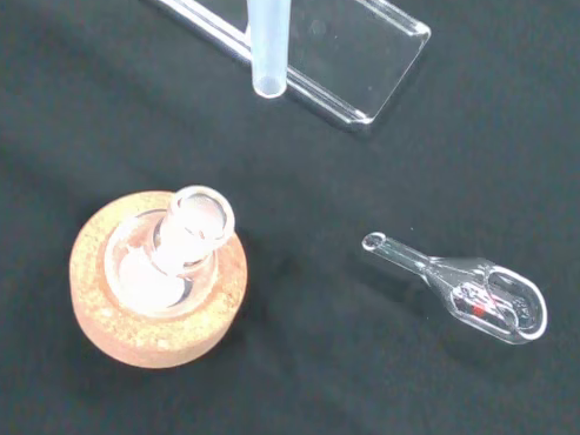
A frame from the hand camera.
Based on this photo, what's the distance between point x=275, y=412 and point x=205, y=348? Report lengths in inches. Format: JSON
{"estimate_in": 1.8}
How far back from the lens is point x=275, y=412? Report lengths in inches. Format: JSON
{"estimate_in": 13.5}
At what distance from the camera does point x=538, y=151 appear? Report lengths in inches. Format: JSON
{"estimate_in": 18.2}
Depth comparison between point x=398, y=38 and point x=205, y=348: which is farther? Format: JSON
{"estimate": "point x=398, y=38"}
